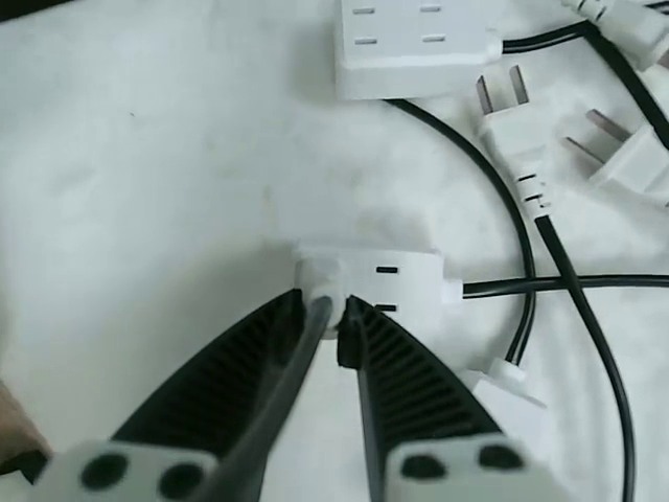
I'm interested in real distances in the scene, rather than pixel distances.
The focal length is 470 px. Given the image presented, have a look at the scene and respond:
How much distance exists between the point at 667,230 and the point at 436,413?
0.425 ft

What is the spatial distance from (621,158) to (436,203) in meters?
0.06

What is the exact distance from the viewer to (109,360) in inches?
6.75

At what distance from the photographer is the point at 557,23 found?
0.18m

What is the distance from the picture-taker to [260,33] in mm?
185

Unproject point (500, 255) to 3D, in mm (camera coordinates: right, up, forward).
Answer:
(61, -4, 168)

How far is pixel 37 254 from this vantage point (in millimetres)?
178

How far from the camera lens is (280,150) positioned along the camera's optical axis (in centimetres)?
17.7

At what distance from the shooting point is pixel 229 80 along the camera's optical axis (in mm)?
182

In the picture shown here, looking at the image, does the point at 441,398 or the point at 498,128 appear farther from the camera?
the point at 498,128

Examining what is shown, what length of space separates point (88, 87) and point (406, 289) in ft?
0.47

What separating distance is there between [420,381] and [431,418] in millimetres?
11

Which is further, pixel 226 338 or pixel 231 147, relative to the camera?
pixel 231 147

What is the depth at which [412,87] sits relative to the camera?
0.17 meters

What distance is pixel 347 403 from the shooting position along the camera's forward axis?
0.542ft

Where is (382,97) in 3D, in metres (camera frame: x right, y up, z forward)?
(0.019, 0.053, 0.173)

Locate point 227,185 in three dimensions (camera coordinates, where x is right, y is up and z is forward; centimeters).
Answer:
(-3.8, 2.2, 17.6)

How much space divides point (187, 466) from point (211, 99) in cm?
14.2

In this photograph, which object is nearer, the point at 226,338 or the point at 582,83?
the point at 226,338

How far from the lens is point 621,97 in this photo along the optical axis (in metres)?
0.17

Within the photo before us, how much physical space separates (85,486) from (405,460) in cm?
4.8
